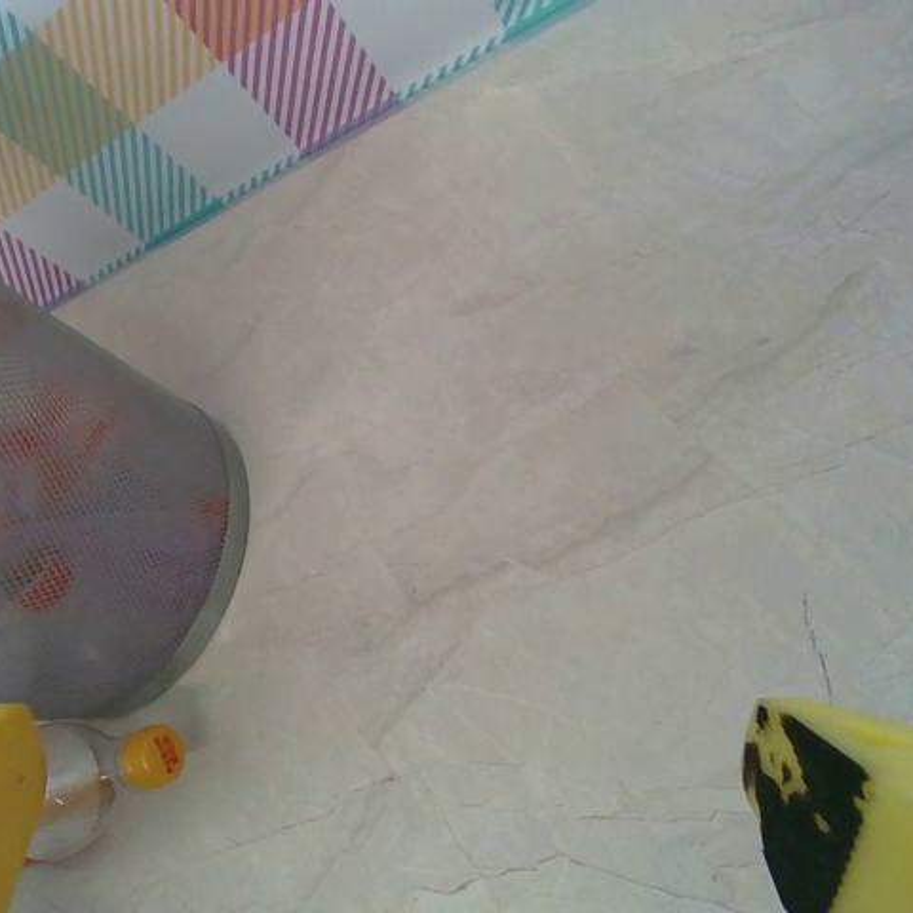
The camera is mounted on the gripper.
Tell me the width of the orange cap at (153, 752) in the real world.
0.032 m.

